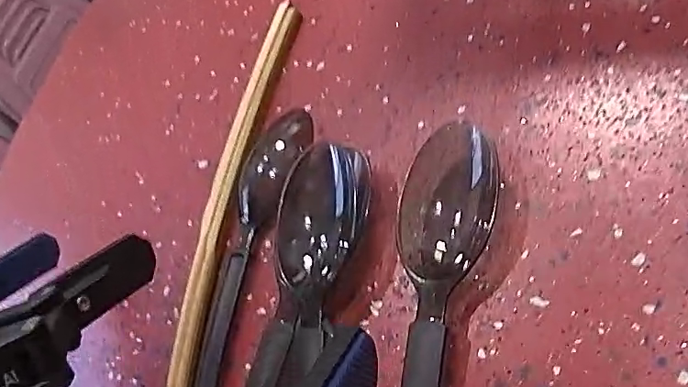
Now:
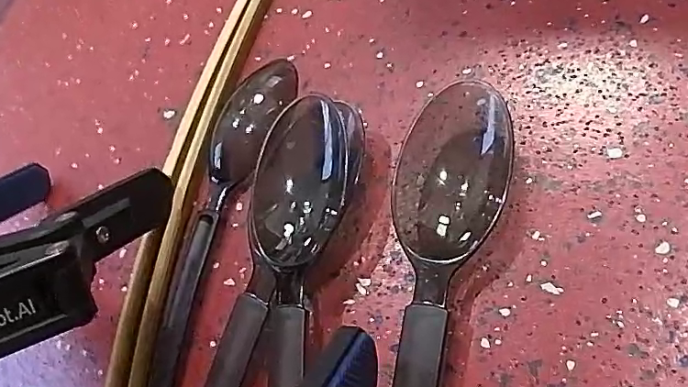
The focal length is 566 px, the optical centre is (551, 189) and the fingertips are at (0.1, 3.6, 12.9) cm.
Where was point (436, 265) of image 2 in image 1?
[435, 285]
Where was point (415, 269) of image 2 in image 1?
[418, 290]
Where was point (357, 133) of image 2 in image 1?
[364, 172]
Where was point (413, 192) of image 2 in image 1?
[415, 222]
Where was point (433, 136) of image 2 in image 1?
[431, 171]
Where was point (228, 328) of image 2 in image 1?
[260, 351]
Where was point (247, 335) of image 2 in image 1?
[275, 356]
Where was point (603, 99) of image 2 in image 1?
[583, 125]
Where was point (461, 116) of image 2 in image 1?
[455, 151]
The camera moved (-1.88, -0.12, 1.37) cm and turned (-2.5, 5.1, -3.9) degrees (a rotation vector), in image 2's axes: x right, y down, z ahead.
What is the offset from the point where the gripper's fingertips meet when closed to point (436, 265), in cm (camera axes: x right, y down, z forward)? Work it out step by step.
In image 1: (435, 285)
Lens distortion: small
Corrected for the turn = (435, 285) rotated by (2.5, -5.1, 3.9) degrees = (377, 252)
Disparity in x = 377 − 436 = -59 px
Pixels from centre = 377 − 551 = -174 px
Depth = (focal length × move right − pixels from centre × move ahead) ÷ disparity = (566 × (-1.88) − (-174) × 1.37) ÷ (-59) = (-1064.08 − (-238.38)) ÷ (-59) = -825.7 ÷ (-59) = 14.0 cm
Right of the camera = (x − centre x) × depth ÷ focal length = (436 − 551) × 14.0 ÷ 566 = -2.8 cm
Down from the camera = (y − centre y) × depth ÷ focal length = (265 − 189) × 14.0 ÷ 566 = 1.9 cm
Offset = (right, down, depth) − fingertips = (-2.8, 1.9, 14.0) − (0.1, 3.6, 12.9) = (-2.9, -1.7, 1.1) cm
Is that point where the fingertips would close? maybe
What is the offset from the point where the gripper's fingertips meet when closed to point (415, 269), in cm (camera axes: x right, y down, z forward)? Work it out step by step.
In image 1: (418, 290)
Lens distortion: small
Corrected for the turn = (418, 290) rotated by (2.5, -5.1, 3.9) degrees = (359, 256)
Disparity in x = 359 − 415 = -56 px
Pixels from centre = 359 − 551 = -192 px
Depth = (focal length × move right − pixels from centre × move ahead) ÷ disparity = (566 × (-1.88) − (-192) × 1.37) ÷ (-56) = (-1064.08 − (-263.04)) ÷ (-56) = -801.04 ÷ (-56) = 14.3 cm
Right of the camera = (x − centre x) × depth ÷ focal length = (415 − 551) × 14.3 ÷ 566 = -3.4 cm
Down from the camera = (y − centre y) × depth ÷ focal length = (269 − 189) × 14.3 ÷ 566 = 2.0 cm
Offset = (right, down, depth) − fingertips = (-3.4, 2.0, 14.3) − (0.1, 3.6, 12.9) = (-3.5, -1.6, 1.4) cm
Is that point where the fingertips would close? no
